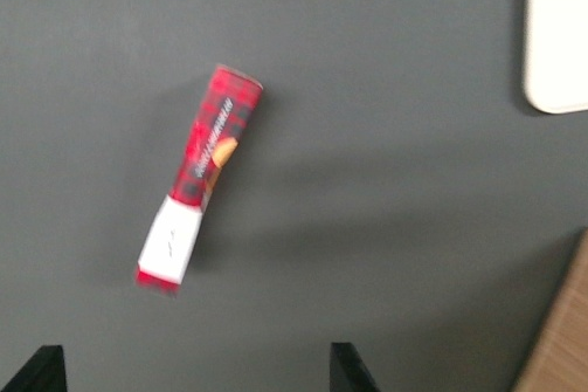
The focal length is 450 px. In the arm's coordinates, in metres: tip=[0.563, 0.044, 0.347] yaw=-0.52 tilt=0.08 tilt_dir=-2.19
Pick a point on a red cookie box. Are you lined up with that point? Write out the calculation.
Red cookie box: at (201, 193)
Where the gripper would land: (214, 189)
Offset right in the image ≈ -0.010 m
Offset up in the image ≈ 0.000 m
Image right, in the arm's axes = (cos(yaw), sin(yaw)) = (cos(-0.52), sin(-0.52)) = (0.868, -0.497)
Image up, in the arm's axes = (-sin(yaw), cos(yaw)) = (0.497, 0.868)
Move = offset right × image right + offset up × image up = -0.010 × (0.868, -0.497) + 0.000 × (0.497, 0.868) = (-0.009, 0.005) m
New position = tip + move = (0.563, 0.044) + (-0.009, 0.005) = (0.554, 0.049) m
Length of the move = √((-0.009)² + 0.005²) = 0.010 m
Lined up (within 0.02 m)? 0.010 < 0.02, so yes
